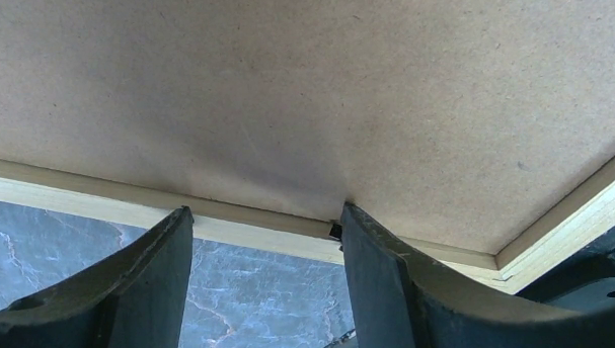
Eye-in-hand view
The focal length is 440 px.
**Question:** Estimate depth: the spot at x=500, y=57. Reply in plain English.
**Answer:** It's roughly 10.3 cm from the lens.

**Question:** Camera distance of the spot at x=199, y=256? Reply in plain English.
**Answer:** The depth is 20.1 cm.

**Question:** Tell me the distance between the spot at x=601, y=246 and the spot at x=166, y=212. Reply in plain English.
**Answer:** Roughly 16.0 cm in a straight line.

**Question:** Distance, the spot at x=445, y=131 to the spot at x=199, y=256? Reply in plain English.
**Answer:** My estimate is 12.8 cm.

